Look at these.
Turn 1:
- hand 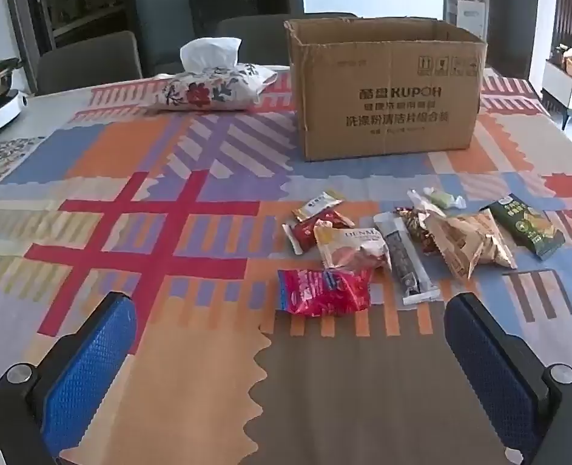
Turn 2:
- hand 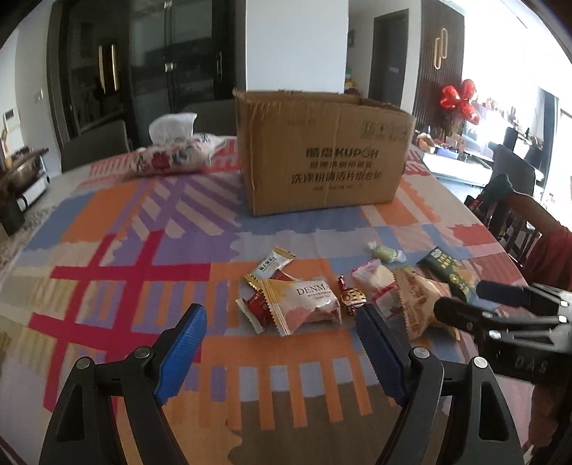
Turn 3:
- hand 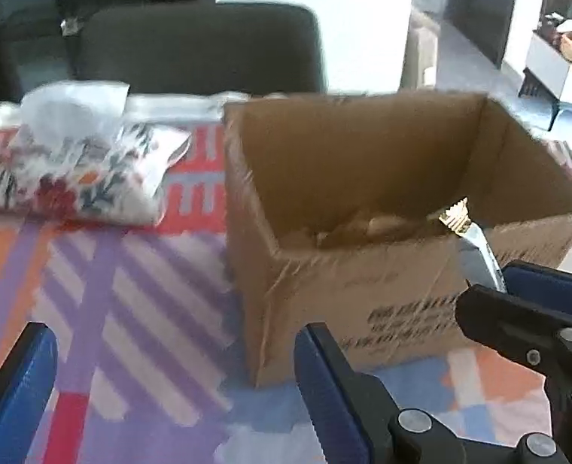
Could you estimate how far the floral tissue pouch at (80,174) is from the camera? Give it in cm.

40.1cm

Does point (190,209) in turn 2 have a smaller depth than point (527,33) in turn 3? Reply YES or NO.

YES

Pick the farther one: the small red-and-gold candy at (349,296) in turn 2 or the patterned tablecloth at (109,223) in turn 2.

the patterned tablecloth

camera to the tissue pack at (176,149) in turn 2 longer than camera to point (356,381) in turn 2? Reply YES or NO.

YES

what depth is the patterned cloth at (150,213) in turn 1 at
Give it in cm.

40.3cm

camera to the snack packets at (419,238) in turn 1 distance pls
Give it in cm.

33.0cm

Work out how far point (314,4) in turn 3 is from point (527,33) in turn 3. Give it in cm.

165.1cm

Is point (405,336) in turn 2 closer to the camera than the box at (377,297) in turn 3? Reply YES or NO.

YES

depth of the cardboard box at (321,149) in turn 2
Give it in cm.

25.6cm

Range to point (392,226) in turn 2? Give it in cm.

29.8cm

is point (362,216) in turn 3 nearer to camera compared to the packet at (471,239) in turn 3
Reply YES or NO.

NO

